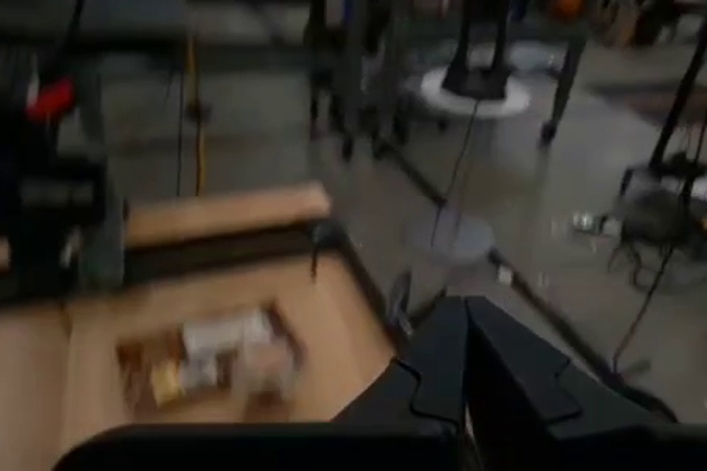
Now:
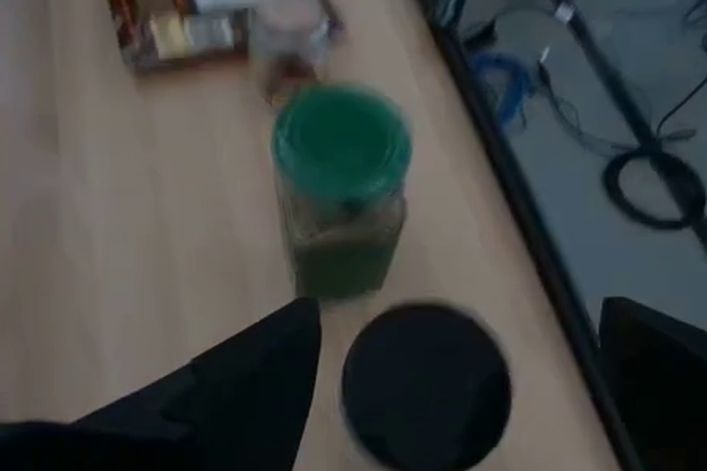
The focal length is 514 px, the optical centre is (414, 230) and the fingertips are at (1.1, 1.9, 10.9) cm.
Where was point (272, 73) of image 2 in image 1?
[249, 405]
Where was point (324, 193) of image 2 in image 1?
out of view
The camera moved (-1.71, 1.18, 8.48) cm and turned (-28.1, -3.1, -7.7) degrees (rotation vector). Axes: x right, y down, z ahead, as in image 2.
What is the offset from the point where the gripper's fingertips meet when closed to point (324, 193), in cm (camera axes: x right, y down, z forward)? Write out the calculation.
In image 1: out of view, so can't triangulate
Estimated depth ~ 15.6 cm
Right of the camera = (x - centre x) * depth / focal length = (324 - 414) * 15.6 / 514 = -2.7 cm
Down from the camera = (y - centre y) * depth / focal length = (193 - 230) * 15.6 / 514 = -1.1 cm
Offset = (right, down, depth) - fingertips = (-2.7, -1.1, 15.6) - (1.1, 1.9, 10.9) = (-3.8, -3.0, 4.7) cm
If I closed now, would that point be between the fingertips? no
